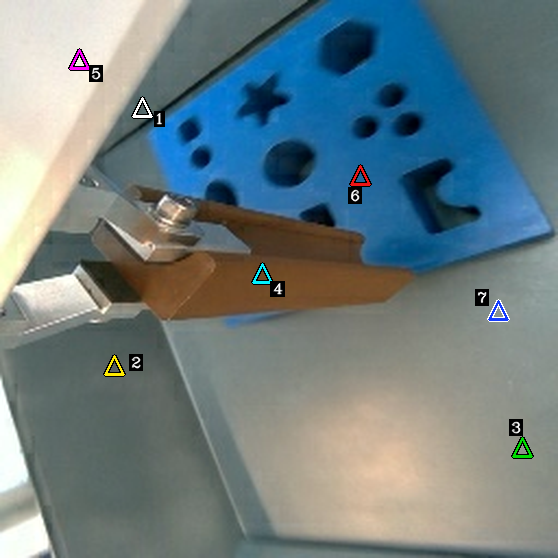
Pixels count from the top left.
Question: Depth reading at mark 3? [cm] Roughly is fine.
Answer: 28

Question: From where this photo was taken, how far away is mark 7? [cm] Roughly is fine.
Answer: 28

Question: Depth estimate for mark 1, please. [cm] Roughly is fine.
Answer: 43

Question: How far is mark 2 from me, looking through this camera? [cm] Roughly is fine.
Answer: 41

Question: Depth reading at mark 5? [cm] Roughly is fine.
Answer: 6

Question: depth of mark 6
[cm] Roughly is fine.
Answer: 28

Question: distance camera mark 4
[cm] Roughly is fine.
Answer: 13

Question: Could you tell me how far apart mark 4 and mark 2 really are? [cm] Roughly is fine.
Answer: 33

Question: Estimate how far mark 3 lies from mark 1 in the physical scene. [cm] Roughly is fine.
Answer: 48

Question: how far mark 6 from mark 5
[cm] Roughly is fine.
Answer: 23

